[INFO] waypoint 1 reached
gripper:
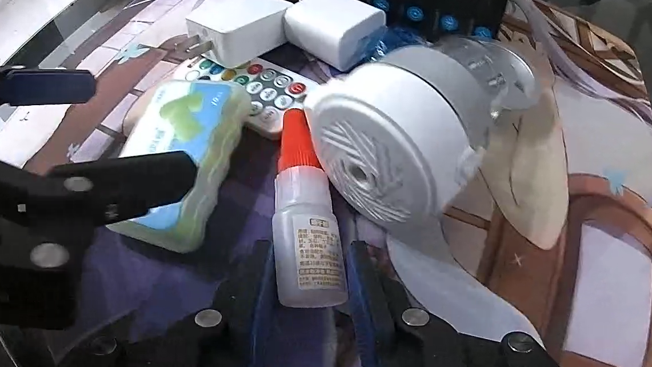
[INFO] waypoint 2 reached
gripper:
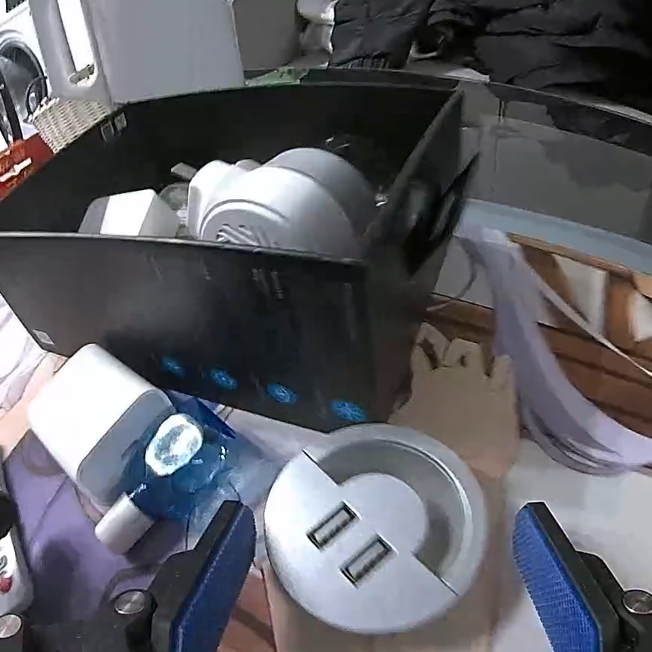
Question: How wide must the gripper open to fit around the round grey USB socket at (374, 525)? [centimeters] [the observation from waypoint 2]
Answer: I'd put it at 5.3 centimeters.

